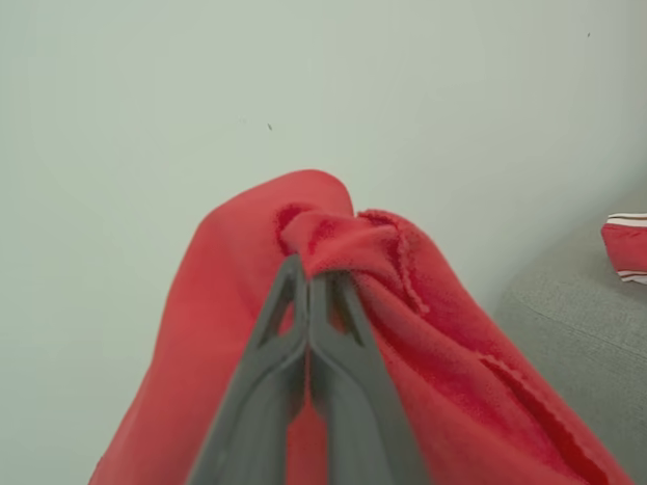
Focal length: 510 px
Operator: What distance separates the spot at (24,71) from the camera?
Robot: 0.451 m
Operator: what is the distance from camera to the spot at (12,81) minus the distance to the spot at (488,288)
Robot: -0.375 m
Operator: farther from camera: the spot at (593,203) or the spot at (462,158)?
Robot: the spot at (593,203)
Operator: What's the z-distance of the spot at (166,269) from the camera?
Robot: 0.559 m
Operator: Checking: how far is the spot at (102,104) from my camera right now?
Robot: 0.492 m
